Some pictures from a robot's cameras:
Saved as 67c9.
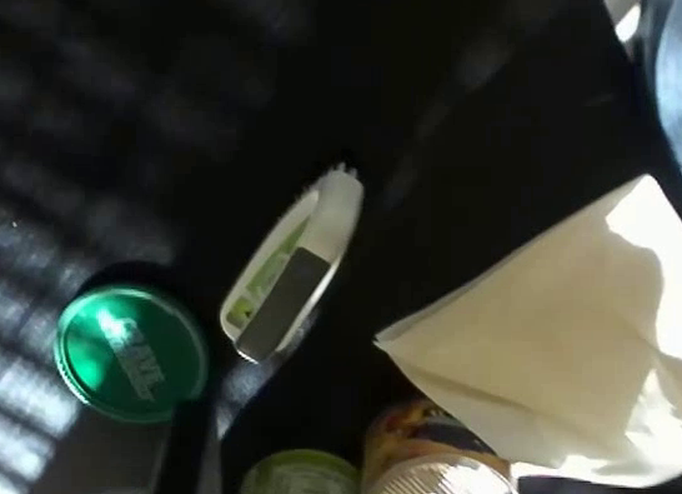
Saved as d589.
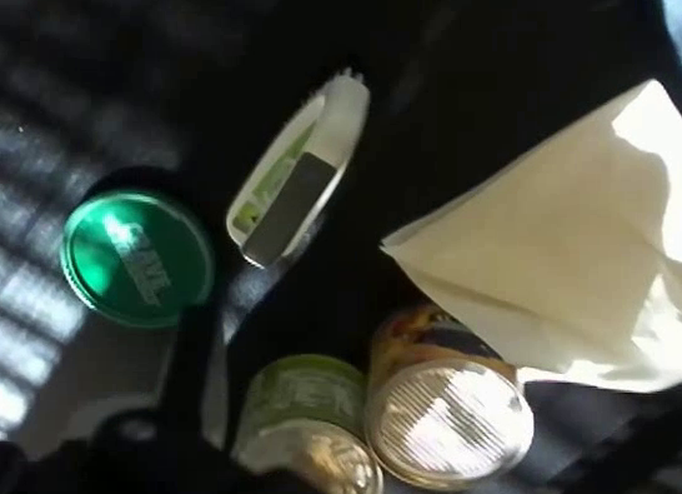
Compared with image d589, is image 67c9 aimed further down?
no
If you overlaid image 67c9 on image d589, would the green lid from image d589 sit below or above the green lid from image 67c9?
above
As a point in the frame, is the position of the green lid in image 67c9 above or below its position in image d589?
below
